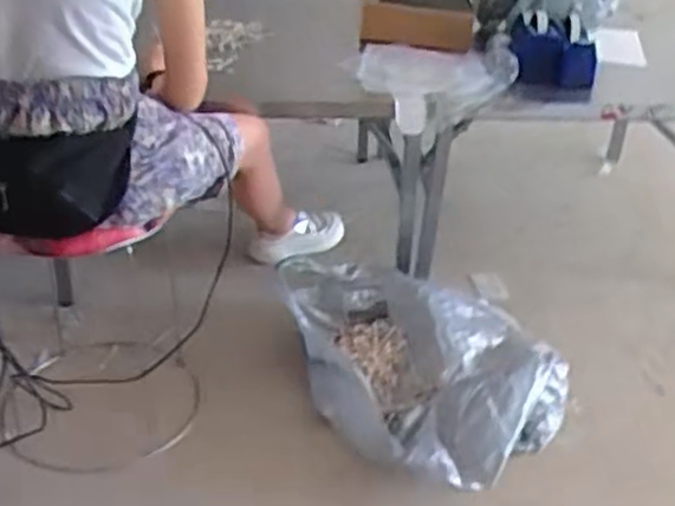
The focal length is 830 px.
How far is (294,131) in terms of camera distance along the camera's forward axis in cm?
251.2

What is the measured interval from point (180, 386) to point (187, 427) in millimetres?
88

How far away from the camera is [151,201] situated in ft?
3.928

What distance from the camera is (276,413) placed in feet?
4.932

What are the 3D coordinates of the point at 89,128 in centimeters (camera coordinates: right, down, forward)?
(-32.5, -16.3, 107.9)

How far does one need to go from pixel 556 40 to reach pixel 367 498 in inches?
39.98

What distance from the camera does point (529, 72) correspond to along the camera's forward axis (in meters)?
1.778

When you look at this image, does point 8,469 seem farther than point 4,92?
Yes

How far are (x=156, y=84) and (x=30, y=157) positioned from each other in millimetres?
299

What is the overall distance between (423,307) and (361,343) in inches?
5.61

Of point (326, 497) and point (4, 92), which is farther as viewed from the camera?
point (326, 497)

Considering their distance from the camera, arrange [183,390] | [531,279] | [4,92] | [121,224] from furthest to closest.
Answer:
[531,279] → [183,390] → [121,224] → [4,92]

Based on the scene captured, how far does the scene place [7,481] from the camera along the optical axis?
1329 mm

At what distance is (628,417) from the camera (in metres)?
1.539

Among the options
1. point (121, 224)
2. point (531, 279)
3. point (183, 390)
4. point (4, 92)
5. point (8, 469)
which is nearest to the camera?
point (4, 92)

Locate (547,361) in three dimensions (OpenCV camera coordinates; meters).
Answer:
(0.381, 0.196, 1.498)

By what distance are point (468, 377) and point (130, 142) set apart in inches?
28.06

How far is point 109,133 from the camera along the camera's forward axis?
1.089 meters

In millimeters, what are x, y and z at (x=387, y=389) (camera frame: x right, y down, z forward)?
(91, 251, 1521)

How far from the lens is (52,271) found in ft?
5.589

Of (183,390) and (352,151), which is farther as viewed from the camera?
(352,151)

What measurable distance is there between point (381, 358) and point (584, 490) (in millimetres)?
419

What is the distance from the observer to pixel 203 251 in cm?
206.1
